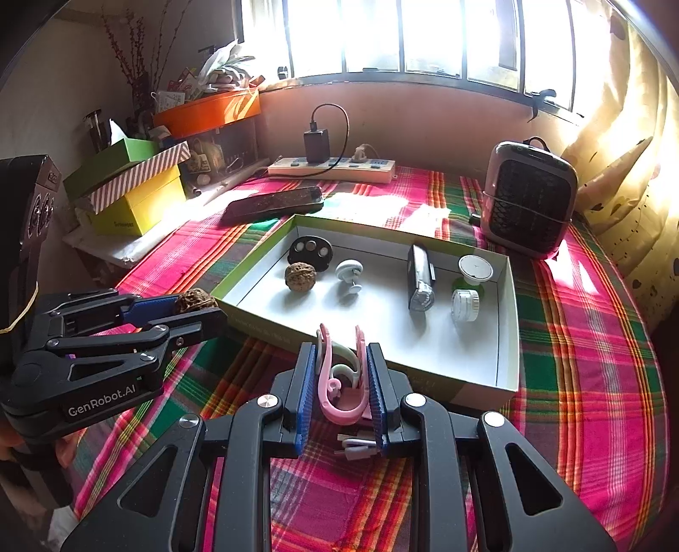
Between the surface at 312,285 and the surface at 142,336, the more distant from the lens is the surface at 312,285.
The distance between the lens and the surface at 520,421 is 138 millimeters.
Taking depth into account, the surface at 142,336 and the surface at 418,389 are 166 millimeters apart.
